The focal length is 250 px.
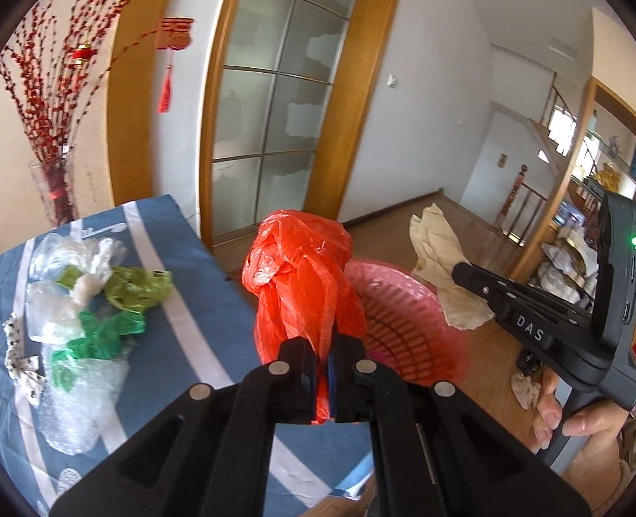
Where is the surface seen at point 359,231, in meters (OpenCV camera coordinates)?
(0.344, -0.226, 2.081)

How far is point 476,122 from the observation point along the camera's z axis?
124.93 inches

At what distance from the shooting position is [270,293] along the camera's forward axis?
0.119 m

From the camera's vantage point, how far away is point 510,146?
360.5 centimetres

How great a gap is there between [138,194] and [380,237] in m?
1.788

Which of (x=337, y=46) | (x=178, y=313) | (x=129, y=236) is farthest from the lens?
(x=337, y=46)

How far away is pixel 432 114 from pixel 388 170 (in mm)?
828

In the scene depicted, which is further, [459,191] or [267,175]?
[459,191]

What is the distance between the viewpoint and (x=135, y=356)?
0.207 meters

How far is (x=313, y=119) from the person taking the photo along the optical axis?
150.8 cm

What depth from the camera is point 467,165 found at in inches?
160.13

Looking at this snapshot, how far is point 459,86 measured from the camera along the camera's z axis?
2.106 m

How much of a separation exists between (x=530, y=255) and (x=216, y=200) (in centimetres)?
214.7

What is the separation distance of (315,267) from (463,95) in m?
3.478

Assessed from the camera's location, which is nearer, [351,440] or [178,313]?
[351,440]

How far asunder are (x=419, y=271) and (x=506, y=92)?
5219 mm

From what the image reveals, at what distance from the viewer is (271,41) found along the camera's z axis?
0.945m

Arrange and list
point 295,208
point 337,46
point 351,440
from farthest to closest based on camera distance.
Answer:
1. point 295,208
2. point 337,46
3. point 351,440

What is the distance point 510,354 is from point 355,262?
5.272 ft

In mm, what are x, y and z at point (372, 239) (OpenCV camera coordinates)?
(442, -150, 2020)

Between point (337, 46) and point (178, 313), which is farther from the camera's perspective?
point (337, 46)

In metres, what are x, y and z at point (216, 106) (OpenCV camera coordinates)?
(-0.374, -0.558, 0.758)

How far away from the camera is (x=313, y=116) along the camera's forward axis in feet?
4.905
